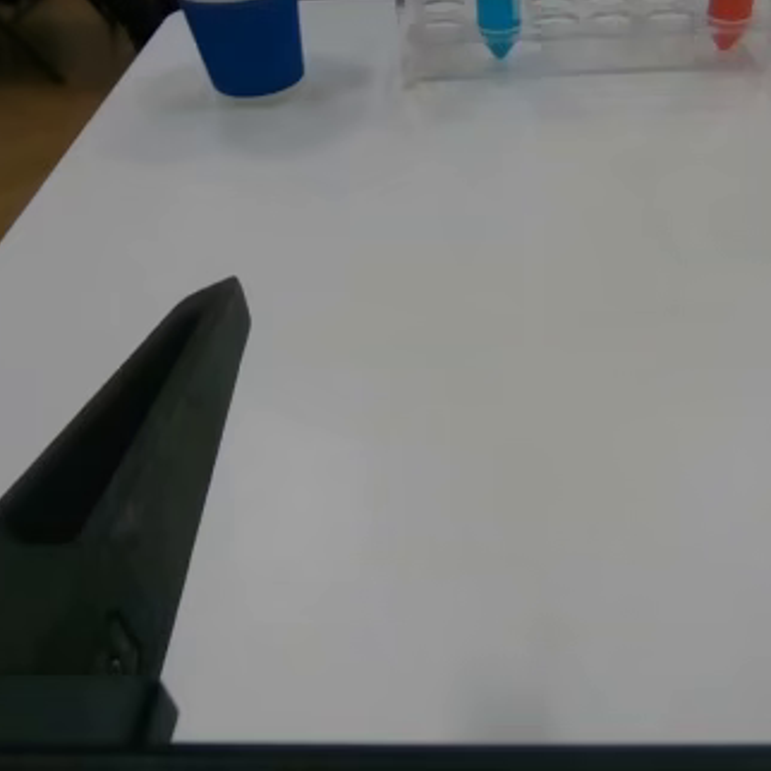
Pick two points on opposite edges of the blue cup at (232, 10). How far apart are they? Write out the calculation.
Real span ≈ 6.2 cm
Edges: (188, 17), (296, 0)
Apparent span = √((296 − 188)² + (17 − 0)²) = 109 px
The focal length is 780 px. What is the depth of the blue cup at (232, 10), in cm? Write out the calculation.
Distance = focal length × real span ÷ apparent span = 780 × 6.2 ÷ 109 = 44.4 cm
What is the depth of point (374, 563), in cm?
24.7
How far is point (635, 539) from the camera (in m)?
0.250
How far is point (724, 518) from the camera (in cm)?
25.5
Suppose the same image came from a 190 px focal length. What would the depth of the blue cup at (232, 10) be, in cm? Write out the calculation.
Distance = focal length × real span ÷ apparent span = 190 × 6.2 ÷ 109 = 10.8 cm
